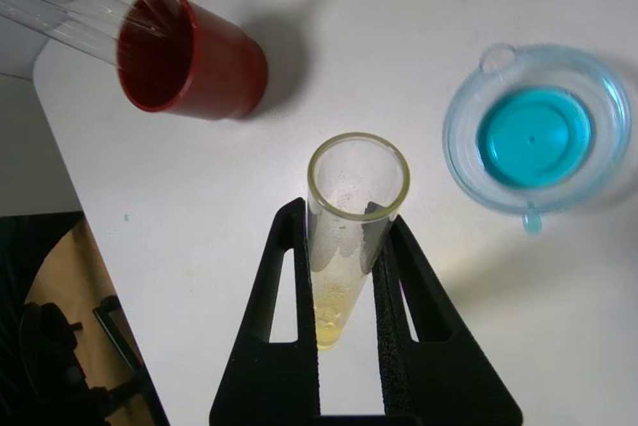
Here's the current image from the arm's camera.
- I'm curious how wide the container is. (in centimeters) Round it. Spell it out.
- Ten centimetres.
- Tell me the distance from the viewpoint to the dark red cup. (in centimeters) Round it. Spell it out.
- Twenty-seven centimetres.
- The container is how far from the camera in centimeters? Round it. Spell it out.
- Twenty-three centimetres.
